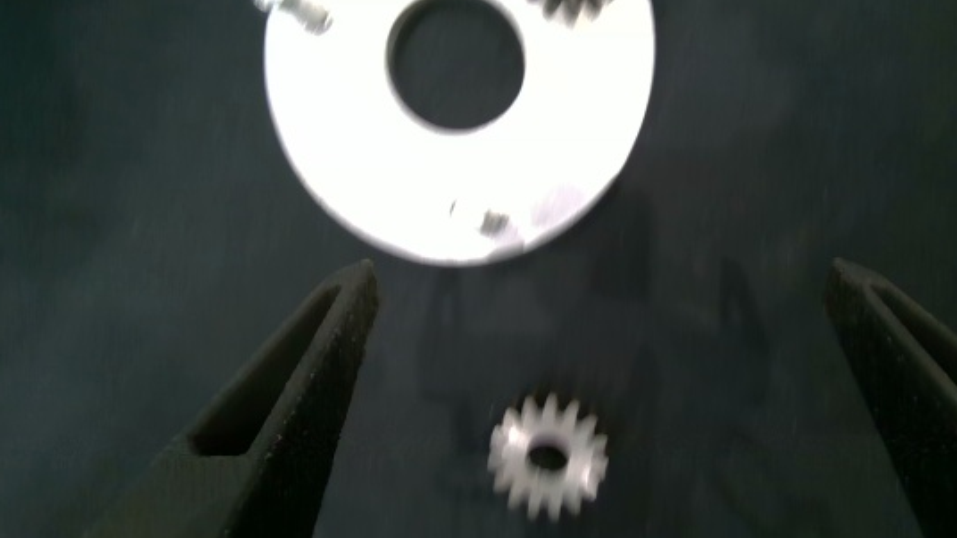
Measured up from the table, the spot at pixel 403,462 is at 0 mm.
